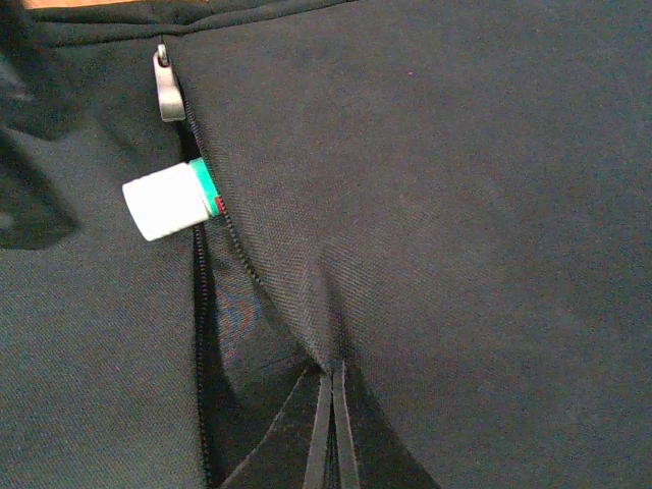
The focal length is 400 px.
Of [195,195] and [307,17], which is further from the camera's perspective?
[307,17]

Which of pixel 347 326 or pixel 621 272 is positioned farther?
pixel 621 272

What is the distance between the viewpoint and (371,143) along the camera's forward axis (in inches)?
6.83

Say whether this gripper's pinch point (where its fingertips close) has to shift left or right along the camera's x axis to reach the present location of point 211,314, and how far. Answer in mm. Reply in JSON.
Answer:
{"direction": "left", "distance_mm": 40}

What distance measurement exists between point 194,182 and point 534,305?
14.5 cm

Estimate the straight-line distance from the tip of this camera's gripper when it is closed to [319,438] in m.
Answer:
0.036

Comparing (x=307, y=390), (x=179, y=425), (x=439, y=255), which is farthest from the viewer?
(x=439, y=255)

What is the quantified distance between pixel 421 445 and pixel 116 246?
12.9cm

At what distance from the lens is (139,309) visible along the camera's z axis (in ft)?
0.446

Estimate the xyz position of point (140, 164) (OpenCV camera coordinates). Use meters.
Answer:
(-0.074, -0.031, 0.157)

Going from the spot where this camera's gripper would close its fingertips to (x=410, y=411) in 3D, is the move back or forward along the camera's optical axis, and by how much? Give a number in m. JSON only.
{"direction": "forward", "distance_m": 0.040}

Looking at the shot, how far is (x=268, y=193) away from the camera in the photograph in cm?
14.3

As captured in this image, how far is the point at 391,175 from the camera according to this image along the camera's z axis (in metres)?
0.169

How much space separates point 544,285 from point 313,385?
0.137 m

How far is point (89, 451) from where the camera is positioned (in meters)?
0.109

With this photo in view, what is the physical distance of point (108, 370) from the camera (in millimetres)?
125

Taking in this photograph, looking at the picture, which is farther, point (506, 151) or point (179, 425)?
point (506, 151)

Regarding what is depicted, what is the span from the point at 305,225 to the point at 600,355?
137 millimetres

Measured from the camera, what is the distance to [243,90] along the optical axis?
164 mm

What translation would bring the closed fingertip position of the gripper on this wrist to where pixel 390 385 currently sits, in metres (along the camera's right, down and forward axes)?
(0.020, 0.014, 0.038)

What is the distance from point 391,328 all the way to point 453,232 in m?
0.053

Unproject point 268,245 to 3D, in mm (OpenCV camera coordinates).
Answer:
(-19, 0, 132)

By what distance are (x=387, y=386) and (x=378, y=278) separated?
0.037 metres

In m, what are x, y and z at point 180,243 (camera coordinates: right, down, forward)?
(-0.054, 0.000, 0.147)

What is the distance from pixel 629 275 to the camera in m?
0.185

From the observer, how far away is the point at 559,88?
0.701 feet

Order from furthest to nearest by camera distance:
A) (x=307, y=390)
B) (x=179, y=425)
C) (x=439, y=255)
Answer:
(x=439, y=255), (x=179, y=425), (x=307, y=390)
